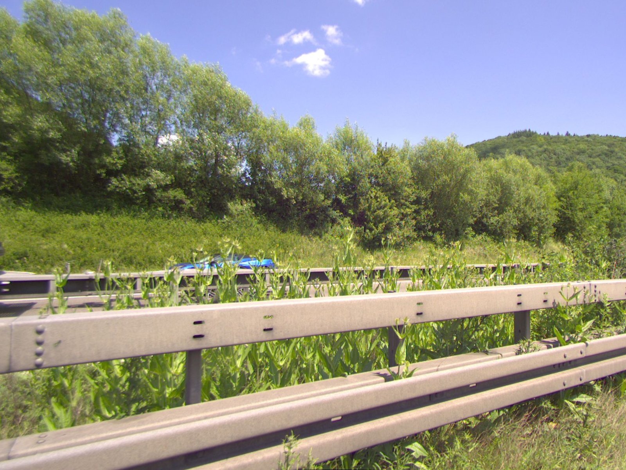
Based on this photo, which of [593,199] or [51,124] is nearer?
[51,124]

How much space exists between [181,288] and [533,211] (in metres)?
43.5

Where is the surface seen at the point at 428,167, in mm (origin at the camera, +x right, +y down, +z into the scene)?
(9907, -5585, 32426)

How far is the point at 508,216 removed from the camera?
3685 cm

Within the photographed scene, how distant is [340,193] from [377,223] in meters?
4.22

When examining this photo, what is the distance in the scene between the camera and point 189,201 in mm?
24436

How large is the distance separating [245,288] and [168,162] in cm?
2186

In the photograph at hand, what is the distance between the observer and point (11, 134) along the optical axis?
778 inches

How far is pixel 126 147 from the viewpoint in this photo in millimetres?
23813

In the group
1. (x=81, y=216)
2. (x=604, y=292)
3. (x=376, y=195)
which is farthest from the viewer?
(x=376, y=195)

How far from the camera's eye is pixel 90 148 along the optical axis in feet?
78.0

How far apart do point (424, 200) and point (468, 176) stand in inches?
166

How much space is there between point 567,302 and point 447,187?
33.0 m

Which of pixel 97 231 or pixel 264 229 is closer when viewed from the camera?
pixel 97 231

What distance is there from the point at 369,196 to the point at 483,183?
43.5ft

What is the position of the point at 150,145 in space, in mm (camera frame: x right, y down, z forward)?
(-9374, -5008, 23193)

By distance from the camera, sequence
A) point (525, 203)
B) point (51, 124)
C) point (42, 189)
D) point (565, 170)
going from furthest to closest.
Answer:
1. point (565, 170)
2. point (525, 203)
3. point (42, 189)
4. point (51, 124)

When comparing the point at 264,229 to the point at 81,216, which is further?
the point at 264,229

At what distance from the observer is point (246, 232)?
81.9 feet

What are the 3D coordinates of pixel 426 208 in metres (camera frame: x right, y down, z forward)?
(9.77, -2.19, 32.45)

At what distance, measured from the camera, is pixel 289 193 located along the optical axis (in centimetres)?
2658

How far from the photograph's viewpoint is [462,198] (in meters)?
31.6

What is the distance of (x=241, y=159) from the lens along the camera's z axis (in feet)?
96.2
